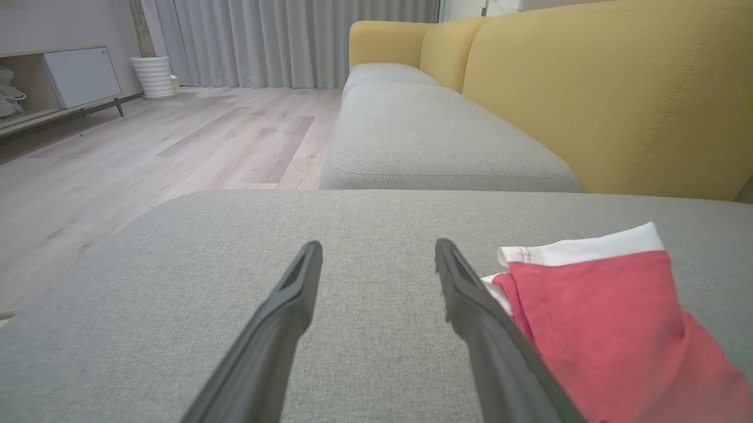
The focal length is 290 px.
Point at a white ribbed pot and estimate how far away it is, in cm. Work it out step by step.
Location: (153, 66)
Edges: (139, 79), (170, 74)
Size in the image = √((170 - 139)² + (79 - 74)²) = 31 px
Actual size ≈ 28.1 cm
Distance = focal length × actual size / size in the image = 290 × 28.1 / 31 = 262.9 cm
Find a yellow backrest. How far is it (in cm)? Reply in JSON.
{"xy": [615, 77], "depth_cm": 56.7}
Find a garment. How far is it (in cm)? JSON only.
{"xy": [639, 366], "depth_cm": 13.9}
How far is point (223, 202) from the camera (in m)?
0.39
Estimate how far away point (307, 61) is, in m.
3.29
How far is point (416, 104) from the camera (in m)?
0.94
